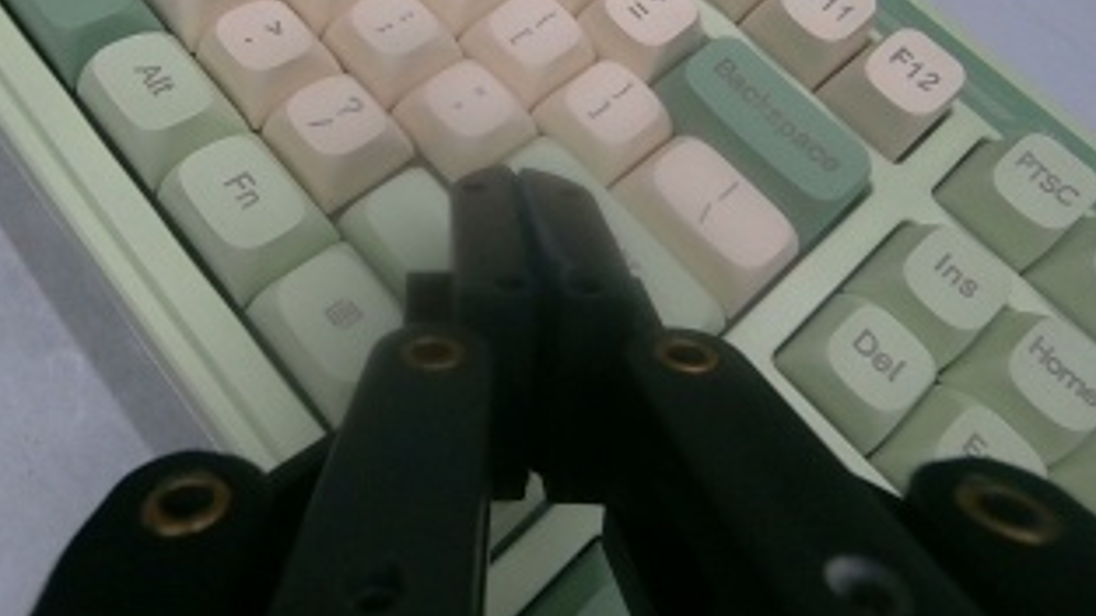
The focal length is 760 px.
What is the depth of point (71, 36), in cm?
11.8
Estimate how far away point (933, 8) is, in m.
0.151
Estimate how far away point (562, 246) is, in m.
0.083
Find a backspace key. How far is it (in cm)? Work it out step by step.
Pixel: (779, 120)
Edges: (688, 58), (846, 211)
Size in pixels = sqrt((846 - 688)**2 + (211 - 58)**2) = 220 px
Real size ~ 3.6 cm
Depth = focal length * real size / size in pixels = 760 * 3.6 / 220 = 12.4 cm
